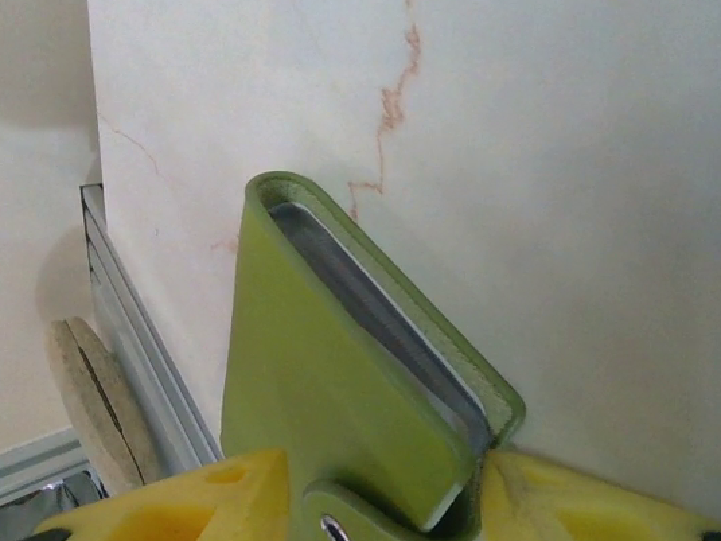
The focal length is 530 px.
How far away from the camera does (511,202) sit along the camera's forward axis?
0.081 m

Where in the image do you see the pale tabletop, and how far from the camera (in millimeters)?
(596,163), 68 millimeters

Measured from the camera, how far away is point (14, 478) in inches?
18.82

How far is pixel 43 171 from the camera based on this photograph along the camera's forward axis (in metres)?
0.330

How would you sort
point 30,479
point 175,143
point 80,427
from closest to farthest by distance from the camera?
point 175,143
point 80,427
point 30,479

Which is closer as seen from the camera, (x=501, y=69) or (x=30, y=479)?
(x=501, y=69)

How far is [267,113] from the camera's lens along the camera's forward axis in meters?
0.135

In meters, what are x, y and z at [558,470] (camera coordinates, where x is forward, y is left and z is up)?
(0.080, -0.031, -0.031)

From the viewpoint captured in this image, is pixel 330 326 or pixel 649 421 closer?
pixel 649 421

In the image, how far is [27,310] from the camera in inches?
15.44

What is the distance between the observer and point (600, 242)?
0.070 meters

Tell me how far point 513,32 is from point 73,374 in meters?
0.362

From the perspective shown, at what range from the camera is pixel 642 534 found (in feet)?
0.213

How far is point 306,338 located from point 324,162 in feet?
0.130

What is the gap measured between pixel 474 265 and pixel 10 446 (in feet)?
1.775

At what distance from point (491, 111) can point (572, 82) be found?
0.014m

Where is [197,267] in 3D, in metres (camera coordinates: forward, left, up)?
(0.208, 0.063, 0.001)

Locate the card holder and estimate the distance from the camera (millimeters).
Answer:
[342, 392], 104 millimeters

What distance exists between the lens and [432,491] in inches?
3.49
